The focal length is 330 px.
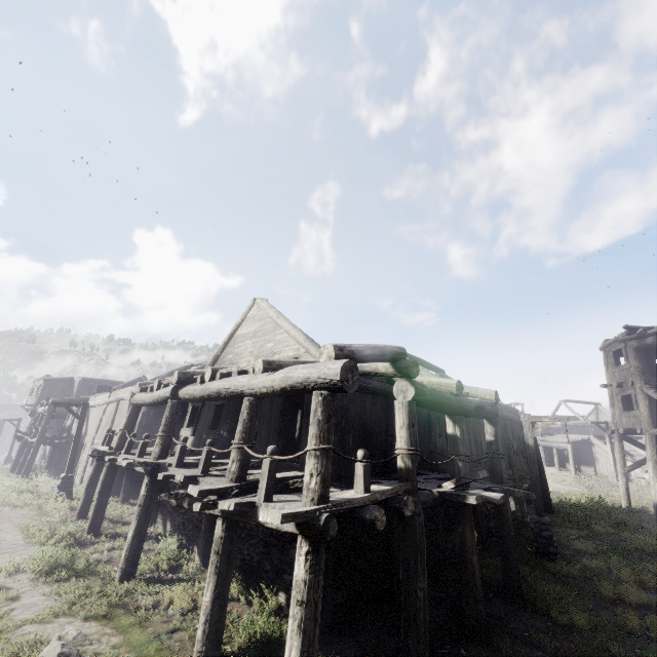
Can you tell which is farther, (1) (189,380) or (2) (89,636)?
(1) (189,380)

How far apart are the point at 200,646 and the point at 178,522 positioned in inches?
268

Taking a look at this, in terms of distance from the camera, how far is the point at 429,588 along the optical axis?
875cm

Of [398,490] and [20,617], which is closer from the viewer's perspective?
[398,490]

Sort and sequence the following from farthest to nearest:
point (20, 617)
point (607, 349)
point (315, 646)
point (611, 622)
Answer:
point (607, 349)
point (611, 622)
point (20, 617)
point (315, 646)

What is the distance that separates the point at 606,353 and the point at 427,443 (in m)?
18.7

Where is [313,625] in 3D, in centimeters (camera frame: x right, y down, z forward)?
(-20, 396, 438)

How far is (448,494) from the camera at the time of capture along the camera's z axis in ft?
21.4

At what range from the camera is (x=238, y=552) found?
919 cm

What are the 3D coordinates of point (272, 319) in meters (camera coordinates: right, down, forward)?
(-2.04, -0.32, 11.99)

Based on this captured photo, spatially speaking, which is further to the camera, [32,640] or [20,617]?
[20,617]

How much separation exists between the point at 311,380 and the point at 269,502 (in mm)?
2199

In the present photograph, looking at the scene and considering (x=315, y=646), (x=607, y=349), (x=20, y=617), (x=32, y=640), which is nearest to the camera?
(x=315, y=646)

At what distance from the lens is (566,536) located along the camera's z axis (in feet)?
45.1

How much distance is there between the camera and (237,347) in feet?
44.4

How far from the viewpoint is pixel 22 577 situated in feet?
26.3

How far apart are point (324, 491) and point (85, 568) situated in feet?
27.1

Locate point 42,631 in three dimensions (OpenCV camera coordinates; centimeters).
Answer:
(-523, 555, 601)

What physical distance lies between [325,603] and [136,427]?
14.8 m

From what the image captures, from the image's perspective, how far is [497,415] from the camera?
9938 millimetres

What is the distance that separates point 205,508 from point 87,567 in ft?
19.7

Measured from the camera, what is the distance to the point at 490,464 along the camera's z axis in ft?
31.5

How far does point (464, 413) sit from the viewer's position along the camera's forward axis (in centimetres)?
860
